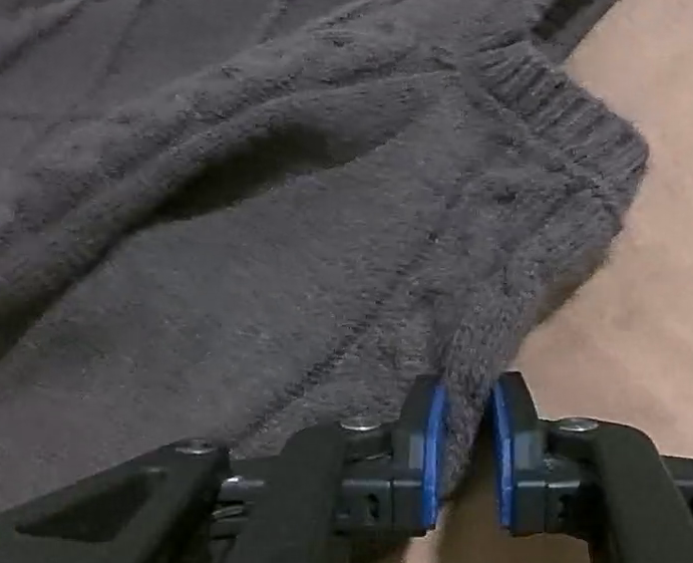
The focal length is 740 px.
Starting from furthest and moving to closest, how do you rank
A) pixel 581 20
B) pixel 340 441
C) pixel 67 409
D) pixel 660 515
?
pixel 581 20, pixel 67 409, pixel 340 441, pixel 660 515

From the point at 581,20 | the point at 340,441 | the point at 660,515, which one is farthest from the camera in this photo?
the point at 581,20

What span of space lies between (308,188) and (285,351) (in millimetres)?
46

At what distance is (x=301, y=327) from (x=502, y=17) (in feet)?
0.344

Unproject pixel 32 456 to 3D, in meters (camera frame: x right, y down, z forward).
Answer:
(-0.073, 0.040, 0.157)

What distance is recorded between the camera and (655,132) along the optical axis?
0.193 m

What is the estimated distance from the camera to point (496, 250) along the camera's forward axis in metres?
0.159

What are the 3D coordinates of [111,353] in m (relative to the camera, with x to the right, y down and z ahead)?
(-0.056, 0.018, 0.170)

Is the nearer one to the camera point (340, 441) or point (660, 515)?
point (660, 515)

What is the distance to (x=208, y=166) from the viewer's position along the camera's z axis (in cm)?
18.3

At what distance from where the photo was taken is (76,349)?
17.3 cm

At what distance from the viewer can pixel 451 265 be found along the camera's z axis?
15.9cm

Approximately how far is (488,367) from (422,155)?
59 millimetres

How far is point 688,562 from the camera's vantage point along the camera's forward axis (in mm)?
61

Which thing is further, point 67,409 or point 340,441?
point 67,409

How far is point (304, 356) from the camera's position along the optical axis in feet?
0.503

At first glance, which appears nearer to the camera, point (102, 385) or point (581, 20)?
point (102, 385)

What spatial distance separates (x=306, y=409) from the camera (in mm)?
148

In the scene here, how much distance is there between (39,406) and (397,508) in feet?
0.351

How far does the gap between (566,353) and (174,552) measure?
107 millimetres

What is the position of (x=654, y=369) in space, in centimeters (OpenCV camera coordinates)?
(6.6, 2.0, 15.0)

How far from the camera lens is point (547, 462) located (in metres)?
0.098
